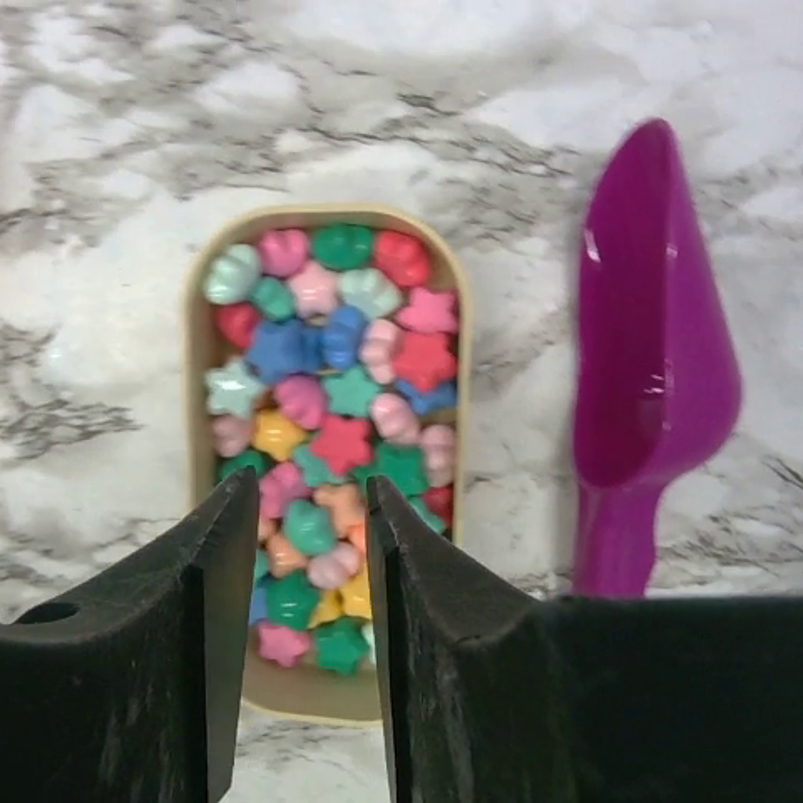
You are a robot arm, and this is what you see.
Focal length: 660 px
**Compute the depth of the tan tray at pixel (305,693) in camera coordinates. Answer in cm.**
Looks like 26.0 cm.

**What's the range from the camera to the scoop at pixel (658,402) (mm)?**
202 mm or so.

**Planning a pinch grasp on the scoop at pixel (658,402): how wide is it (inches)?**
2.1 in

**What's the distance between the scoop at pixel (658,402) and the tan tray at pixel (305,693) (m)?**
About 0.171 m.

